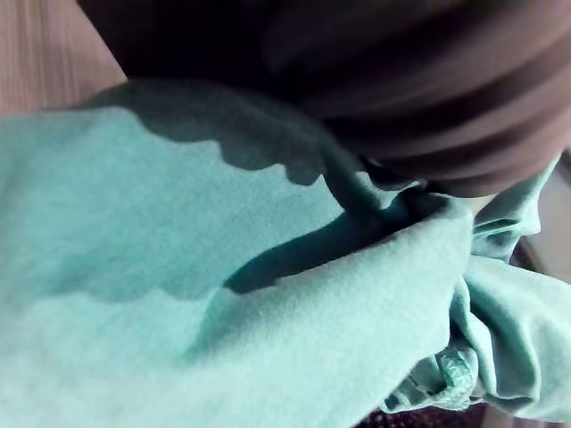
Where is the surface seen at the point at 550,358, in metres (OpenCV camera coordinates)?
(0.094, 0.050, 0.097)

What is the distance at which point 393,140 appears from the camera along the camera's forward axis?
6.3 cm

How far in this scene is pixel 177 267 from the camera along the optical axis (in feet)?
0.219

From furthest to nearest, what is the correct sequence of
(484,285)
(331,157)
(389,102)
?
(484,285)
(331,157)
(389,102)

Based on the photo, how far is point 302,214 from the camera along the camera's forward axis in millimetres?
76

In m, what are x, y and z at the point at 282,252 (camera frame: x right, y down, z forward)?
(-0.003, 0.008, 0.072)

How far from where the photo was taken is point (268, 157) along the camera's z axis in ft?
0.242

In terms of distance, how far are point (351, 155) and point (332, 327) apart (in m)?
0.045

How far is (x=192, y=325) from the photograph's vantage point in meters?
0.062

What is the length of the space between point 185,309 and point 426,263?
63 mm

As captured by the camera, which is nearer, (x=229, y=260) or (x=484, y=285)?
(x=229, y=260)

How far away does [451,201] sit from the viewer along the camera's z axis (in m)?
0.081

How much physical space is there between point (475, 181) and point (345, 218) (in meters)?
0.035

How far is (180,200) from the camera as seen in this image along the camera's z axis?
0.070 metres

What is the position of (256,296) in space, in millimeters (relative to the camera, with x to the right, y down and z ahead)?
(-9, 18, 65)

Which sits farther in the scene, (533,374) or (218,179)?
(533,374)

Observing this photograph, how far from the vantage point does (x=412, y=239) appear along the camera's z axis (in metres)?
0.072

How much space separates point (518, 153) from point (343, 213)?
0.042 meters

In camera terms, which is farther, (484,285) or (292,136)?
(484,285)

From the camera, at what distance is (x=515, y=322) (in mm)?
95

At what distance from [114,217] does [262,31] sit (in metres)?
0.056

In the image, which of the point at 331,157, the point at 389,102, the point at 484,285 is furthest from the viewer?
the point at 484,285
